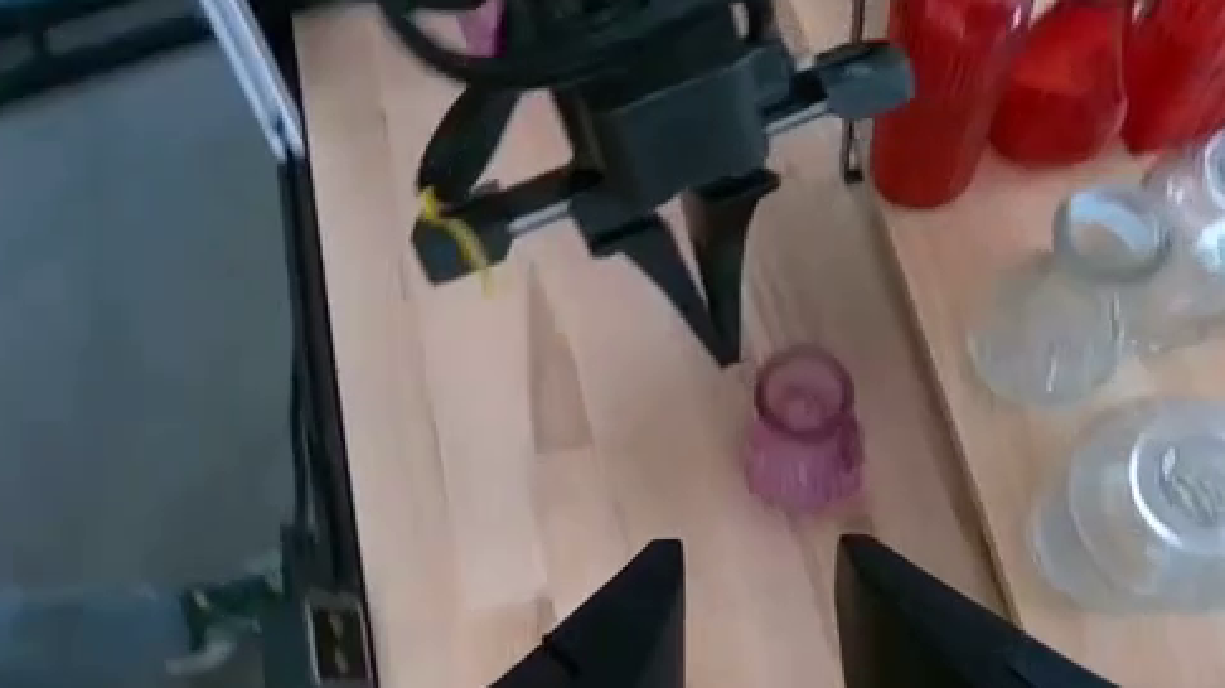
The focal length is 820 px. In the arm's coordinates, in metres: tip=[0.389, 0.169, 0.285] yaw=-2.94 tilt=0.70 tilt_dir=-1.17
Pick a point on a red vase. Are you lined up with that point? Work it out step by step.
Red vase: at (1208, 41)
Going straight down, the gripper lands at: (809, 670)
Gap right in the picture ≈ 0.183 m
Gap up in the picture ≈ 0.250 m
Picture right, in the arm's axes = (cos(yaw), sin(yaw)) = (cos(-2.94), sin(-2.94)) = (-0.980, -0.200)
Picture up, in the arm's axes = (-sin(yaw), cos(yaw)) = (0.200, -0.980)
Move = gap right × picture right + gap up × picture up = 0.183 × (-0.980, -0.200) + 0.250 × (0.200, -0.980) = (-0.129, -0.282) m
Target = tip + move = (0.389, 0.169) + (-0.129, -0.282) = (0.260, -0.113) m
Length of the move = √((-0.129)² + (-0.282)²) = 0.310 m
Lined up (within 0.02 m)? 0.310 ≥ 0.02, so no
